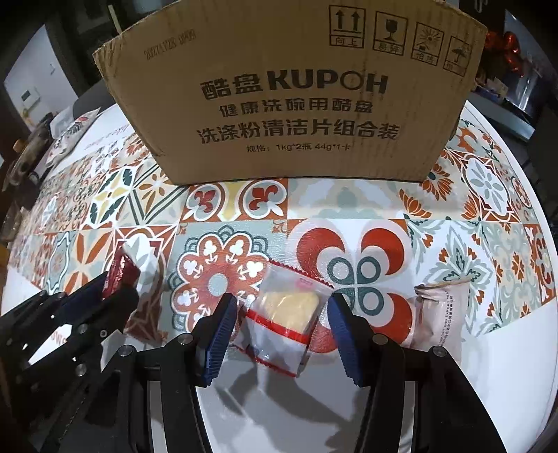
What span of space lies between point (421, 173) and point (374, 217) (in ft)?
0.203

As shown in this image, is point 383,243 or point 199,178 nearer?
point 383,243

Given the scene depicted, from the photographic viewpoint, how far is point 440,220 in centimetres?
14.2

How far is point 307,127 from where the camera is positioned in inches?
4.78

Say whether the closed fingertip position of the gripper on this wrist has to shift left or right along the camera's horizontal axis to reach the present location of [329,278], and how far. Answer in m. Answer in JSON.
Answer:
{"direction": "right", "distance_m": 0.029}

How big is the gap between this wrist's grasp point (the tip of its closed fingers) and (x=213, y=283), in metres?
0.050

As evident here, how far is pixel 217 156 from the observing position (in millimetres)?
148

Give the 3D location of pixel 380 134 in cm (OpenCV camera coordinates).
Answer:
(6.4, -6.9, 11.8)

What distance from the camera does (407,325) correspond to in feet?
0.372

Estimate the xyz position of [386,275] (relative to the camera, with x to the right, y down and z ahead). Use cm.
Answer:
(6.9, 2.4, 13.0)

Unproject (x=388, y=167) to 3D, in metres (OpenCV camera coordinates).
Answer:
(0.083, -0.057, 0.147)

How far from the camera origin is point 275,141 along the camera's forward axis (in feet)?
0.439

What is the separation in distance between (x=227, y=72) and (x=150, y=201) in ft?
0.495

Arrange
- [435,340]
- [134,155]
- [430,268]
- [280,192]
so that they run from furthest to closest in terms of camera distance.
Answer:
[134,155]
[280,192]
[430,268]
[435,340]

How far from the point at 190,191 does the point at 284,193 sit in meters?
0.087

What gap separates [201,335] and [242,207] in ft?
0.355

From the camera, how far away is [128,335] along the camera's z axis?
0.420ft

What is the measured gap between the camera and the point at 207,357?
69 millimetres

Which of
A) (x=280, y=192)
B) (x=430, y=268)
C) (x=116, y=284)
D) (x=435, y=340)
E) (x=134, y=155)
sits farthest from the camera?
(x=134, y=155)

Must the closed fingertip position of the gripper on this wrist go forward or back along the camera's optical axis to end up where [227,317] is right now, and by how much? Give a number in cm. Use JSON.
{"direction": "back", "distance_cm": 2.9}

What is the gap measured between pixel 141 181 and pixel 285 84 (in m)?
0.198

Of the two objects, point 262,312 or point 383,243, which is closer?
point 262,312

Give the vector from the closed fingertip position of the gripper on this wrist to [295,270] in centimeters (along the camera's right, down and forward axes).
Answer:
(0.7, -1.7, 0.6)

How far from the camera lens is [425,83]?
7.5 centimetres

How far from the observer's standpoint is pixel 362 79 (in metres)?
0.084

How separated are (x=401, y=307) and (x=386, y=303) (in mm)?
11

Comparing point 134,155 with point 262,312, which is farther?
point 134,155
